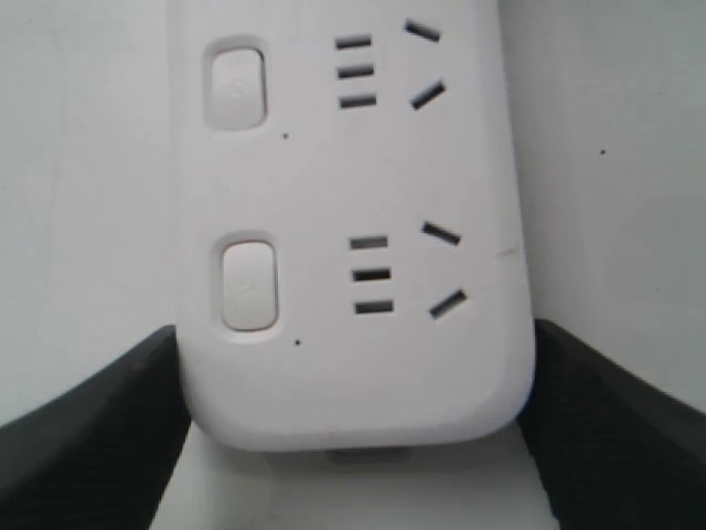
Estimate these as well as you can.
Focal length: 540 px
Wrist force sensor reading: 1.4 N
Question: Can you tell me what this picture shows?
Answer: A white power strip with two buttons and sets of socket slots lies on a pale surface, with dark gripper fingers on either side of its near end.

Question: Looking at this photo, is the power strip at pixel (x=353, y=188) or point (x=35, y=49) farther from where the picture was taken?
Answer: point (x=35, y=49)

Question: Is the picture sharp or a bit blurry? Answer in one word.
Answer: Blurry

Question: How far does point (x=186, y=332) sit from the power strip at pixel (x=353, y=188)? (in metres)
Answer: about 0.04 m

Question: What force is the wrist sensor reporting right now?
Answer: 1.4 N

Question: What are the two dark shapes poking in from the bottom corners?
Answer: The gripper's fingers

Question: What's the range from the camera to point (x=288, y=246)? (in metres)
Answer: about 0.10 m

